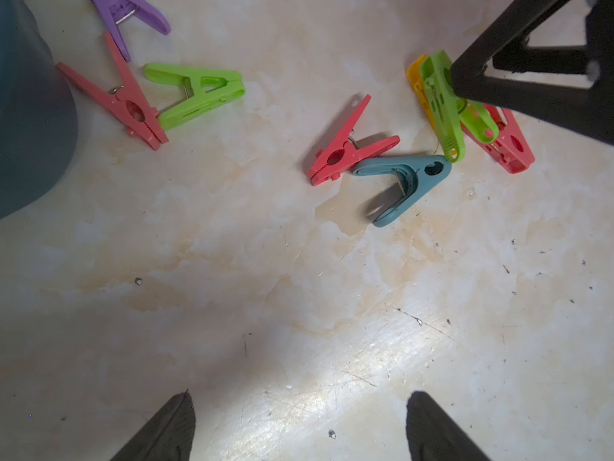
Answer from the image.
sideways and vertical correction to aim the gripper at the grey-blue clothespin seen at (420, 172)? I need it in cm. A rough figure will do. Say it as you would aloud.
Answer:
Right seven centimetres and up five centimetres.
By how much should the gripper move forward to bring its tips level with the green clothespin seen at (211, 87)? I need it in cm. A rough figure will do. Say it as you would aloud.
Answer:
Twelve centimetres.
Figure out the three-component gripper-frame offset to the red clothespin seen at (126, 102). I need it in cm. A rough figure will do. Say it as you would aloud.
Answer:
Left eight centimetres, up eight centimetres and forward nine centimetres.
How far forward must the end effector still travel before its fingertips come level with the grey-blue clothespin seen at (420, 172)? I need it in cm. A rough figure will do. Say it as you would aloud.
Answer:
Ten centimetres.
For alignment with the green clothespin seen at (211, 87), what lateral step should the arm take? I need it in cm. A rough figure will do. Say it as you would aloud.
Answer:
Left four centimetres.
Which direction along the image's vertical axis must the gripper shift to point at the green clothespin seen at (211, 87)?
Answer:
Up.
